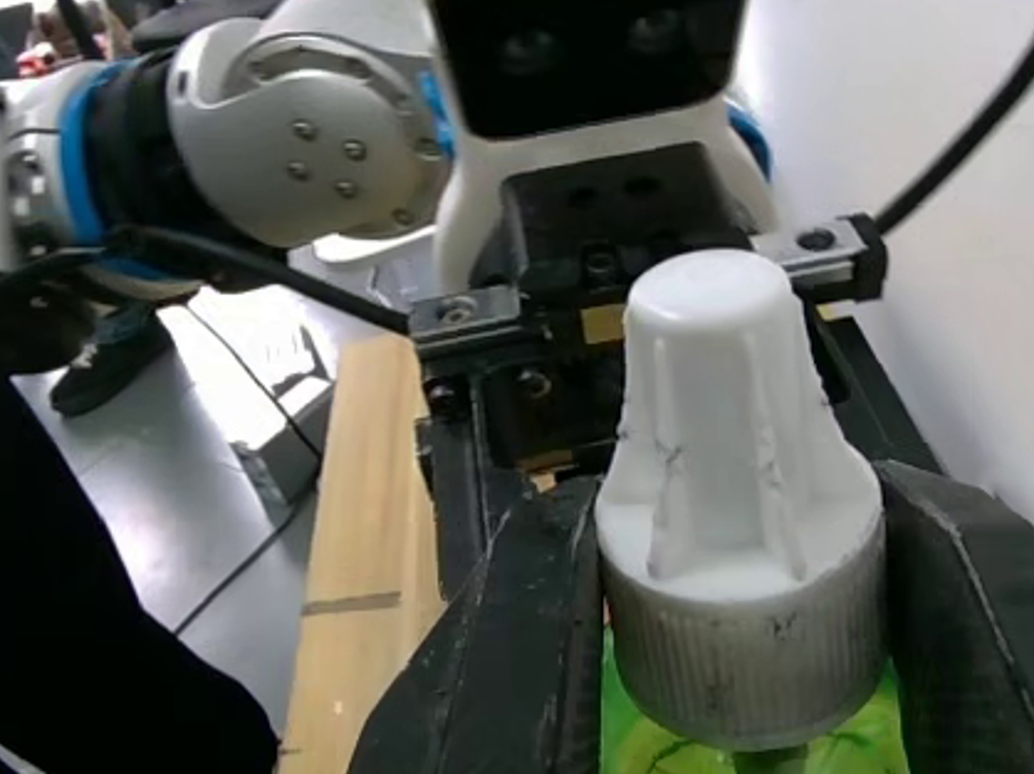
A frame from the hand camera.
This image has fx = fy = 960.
the white cap observed depth = 8 centimeters
the white cap actual length = 5 centimeters
